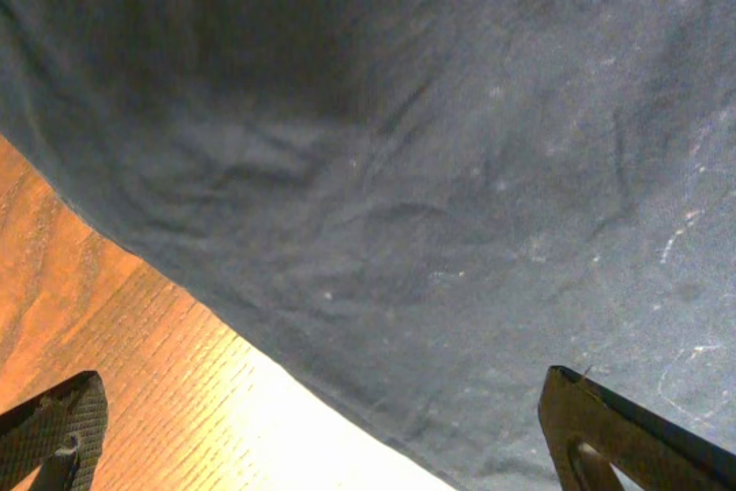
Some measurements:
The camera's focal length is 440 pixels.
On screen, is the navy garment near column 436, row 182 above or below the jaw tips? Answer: above
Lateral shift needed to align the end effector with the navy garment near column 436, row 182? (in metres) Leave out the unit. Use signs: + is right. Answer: 0.047
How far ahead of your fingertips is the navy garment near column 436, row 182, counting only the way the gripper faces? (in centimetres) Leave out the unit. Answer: 10.3
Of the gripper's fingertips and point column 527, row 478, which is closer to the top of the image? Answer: the gripper's fingertips
